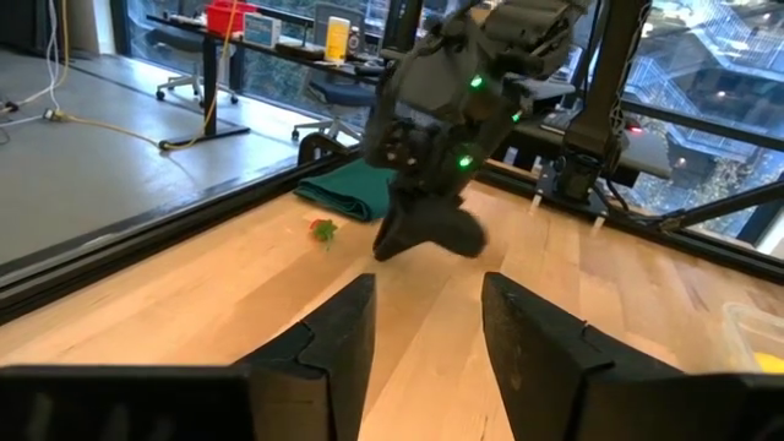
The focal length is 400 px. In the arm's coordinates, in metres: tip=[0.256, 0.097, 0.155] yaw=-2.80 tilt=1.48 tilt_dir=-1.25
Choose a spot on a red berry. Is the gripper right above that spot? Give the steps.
Red berry: at (324, 229)
Spot straight below the gripper: below the picture
Gap right in the picture ≈ -0.061 m
Gap up in the picture ≈ 0.303 m
Picture right, in the arm's axes = (cos(yaw), sin(yaw)) = (cos(-2.80), sin(-2.80)) = (-0.942, -0.335)
Picture up, in the arm's axes = (-sin(yaw), cos(yaw)) = (0.335, -0.942)
Move = gap right * picture right + gap up * picture up = -0.061 * (-0.942, -0.335) + 0.303 * (0.335, -0.942) = (0.159, -0.265) m
Goal = tip + move = (0.256, 0.097) + (0.159, -0.265) = (0.415, -0.168) m
Distance to move = sqrt(0.159^2 + (-0.265)^2) = 0.309 m
Lined up (within 0.02 m)? 0.309 >= 0.02, so no
